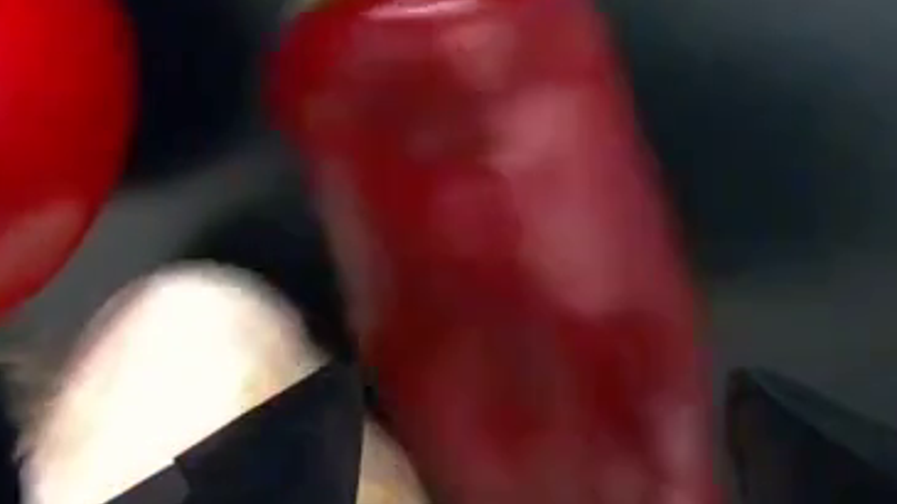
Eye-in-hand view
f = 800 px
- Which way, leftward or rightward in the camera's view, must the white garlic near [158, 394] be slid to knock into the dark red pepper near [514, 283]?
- Rightward.
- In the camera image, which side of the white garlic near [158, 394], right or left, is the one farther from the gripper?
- Left.
